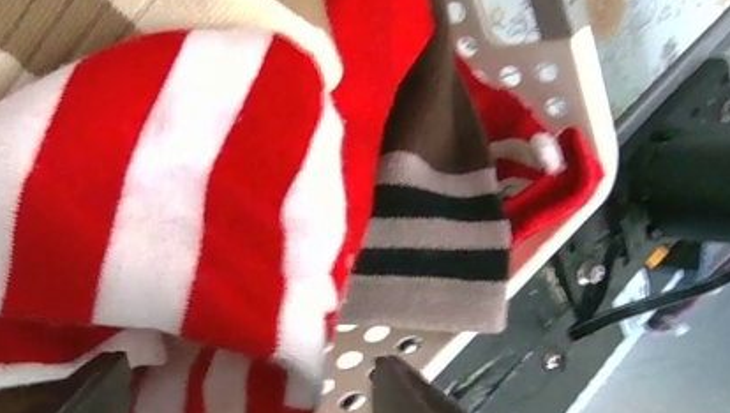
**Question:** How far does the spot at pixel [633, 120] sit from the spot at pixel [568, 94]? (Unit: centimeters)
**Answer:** 19.2 cm.

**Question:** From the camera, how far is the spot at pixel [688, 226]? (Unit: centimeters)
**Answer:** 45.3 cm.

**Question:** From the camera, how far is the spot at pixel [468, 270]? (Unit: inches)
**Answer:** 9.9 in.

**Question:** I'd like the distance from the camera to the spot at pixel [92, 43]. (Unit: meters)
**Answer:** 0.150 m.

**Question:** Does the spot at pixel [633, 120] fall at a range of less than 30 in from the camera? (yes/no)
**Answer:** Yes.

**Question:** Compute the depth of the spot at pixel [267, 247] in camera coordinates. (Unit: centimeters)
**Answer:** 13.2 cm.

